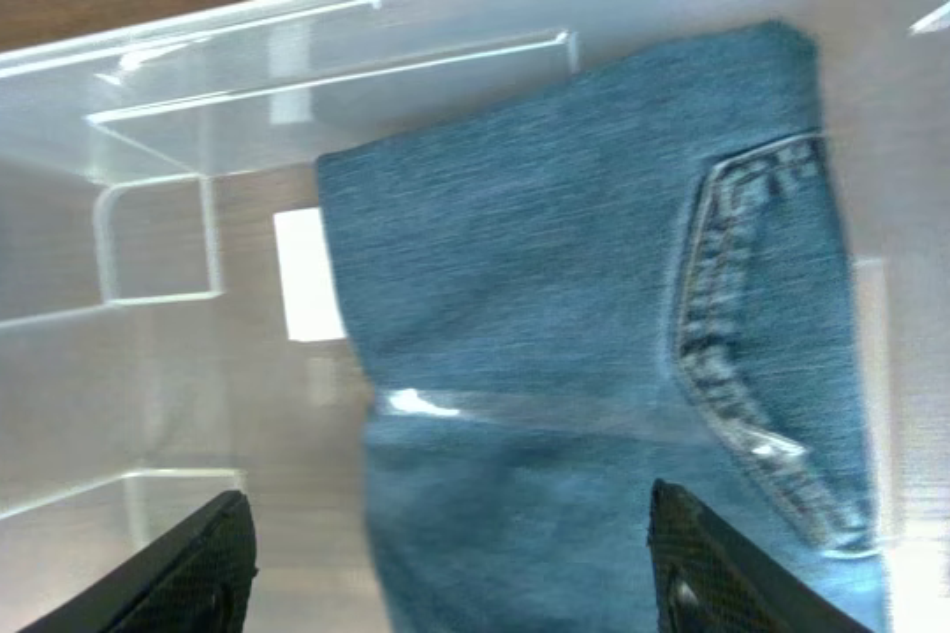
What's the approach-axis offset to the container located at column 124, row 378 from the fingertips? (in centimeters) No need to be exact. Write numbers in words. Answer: Twenty-two centimetres
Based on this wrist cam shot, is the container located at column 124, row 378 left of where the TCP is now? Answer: Yes
